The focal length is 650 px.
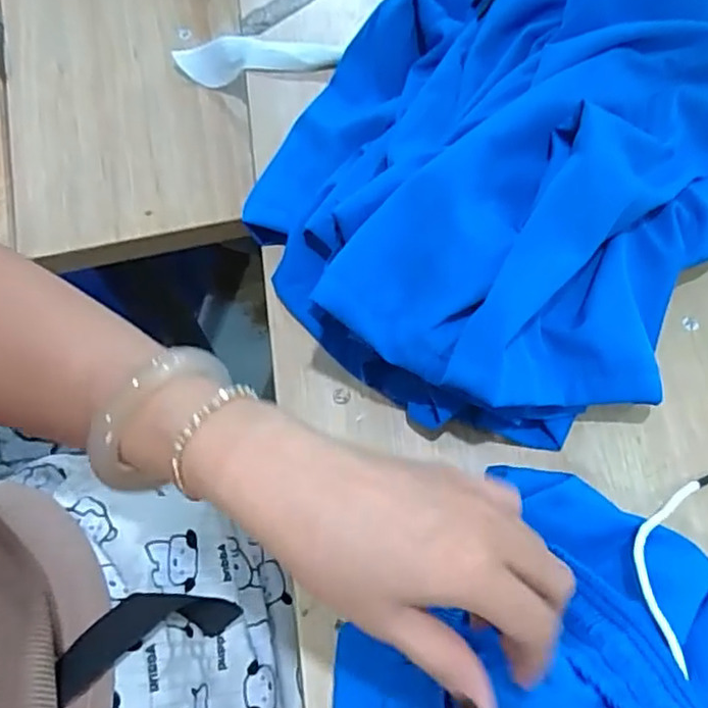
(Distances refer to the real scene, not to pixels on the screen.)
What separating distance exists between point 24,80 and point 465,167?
455 millimetres

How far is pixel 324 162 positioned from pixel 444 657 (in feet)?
1.24

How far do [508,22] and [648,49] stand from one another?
4.45 inches

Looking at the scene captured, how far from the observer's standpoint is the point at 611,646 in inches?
11.86

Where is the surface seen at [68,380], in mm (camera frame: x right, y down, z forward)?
(-116, 11, 289)

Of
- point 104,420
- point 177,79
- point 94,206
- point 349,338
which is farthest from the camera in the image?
point 177,79

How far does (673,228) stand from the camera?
429 millimetres

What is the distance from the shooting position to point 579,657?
297 mm

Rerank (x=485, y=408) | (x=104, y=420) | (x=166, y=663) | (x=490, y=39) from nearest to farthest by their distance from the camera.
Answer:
1. (x=104, y=420)
2. (x=166, y=663)
3. (x=485, y=408)
4. (x=490, y=39)

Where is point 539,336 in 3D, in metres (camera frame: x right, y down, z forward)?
(0.116, -0.011, 0.396)

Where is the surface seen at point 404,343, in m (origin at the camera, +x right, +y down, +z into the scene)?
(0.031, -0.006, 0.381)

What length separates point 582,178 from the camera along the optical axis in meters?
0.39

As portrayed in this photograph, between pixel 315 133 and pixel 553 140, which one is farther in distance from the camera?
pixel 315 133

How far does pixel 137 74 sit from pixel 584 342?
48.5 centimetres

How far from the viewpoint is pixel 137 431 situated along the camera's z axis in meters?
0.27

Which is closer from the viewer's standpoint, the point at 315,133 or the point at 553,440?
the point at 553,440

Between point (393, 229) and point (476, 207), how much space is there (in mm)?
52

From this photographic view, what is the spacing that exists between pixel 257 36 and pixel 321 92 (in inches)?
3.42

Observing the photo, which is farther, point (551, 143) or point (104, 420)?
point (551, 143)

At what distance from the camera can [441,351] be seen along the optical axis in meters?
0.38

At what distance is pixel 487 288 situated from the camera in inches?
14.88

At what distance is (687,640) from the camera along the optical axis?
31.9cm

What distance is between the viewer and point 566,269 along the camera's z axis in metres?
0.38
